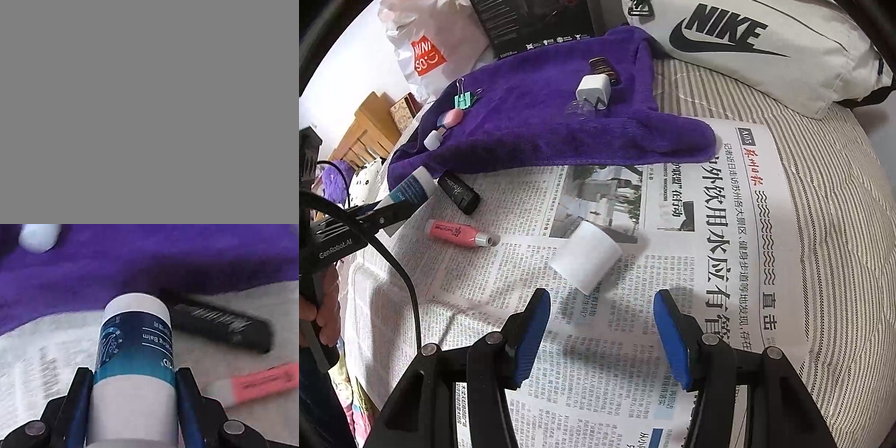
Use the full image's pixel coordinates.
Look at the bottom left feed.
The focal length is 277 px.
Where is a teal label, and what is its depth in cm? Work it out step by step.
Pixel: (135, 351)
Endpoints: (98, 346), (172, 349)
Apparent size = √((172 − 98)² + (349 − 346)²) = 74 px
True size ≈ 2.9 cm
Depth = focal length × true size ÷ apparent size = 277 × 2.9 ÷ 74 = 10.9 cm
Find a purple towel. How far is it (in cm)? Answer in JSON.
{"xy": [160, 227], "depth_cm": 19.8}
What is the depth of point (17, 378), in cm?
14.0
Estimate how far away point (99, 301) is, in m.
0.156
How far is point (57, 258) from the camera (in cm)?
17.4
